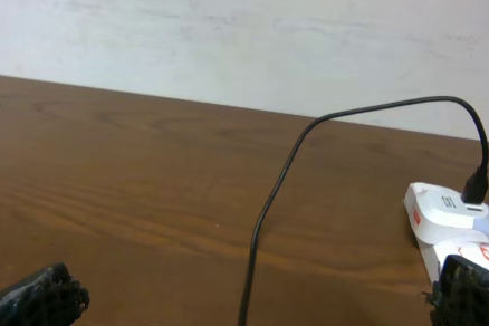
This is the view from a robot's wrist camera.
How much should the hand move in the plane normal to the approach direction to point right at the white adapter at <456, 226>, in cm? Right: 18 cm, then down: 11 cm.
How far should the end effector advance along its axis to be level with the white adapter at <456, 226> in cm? About 19 cm.
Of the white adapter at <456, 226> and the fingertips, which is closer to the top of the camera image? The white adapter at <456, 226>.
